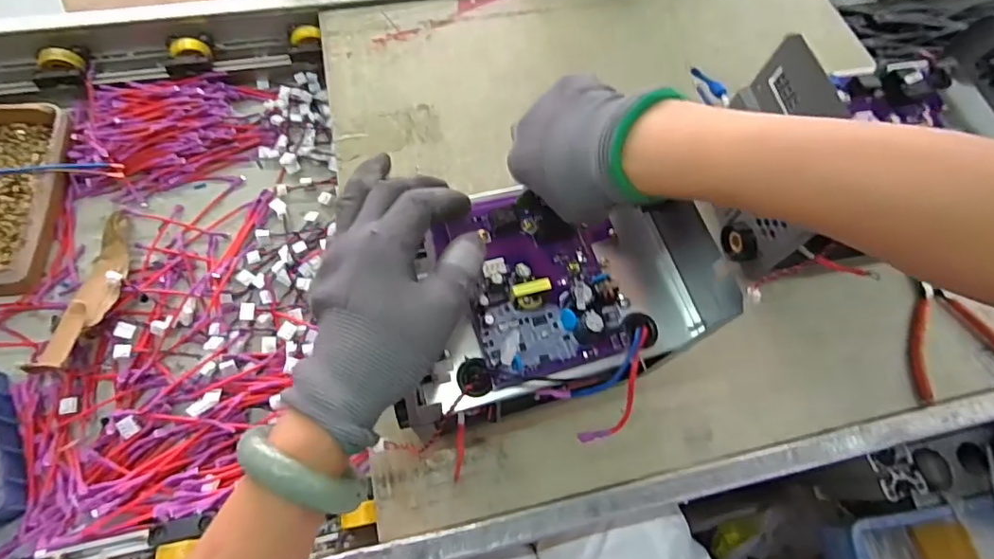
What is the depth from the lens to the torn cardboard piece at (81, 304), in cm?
57.2
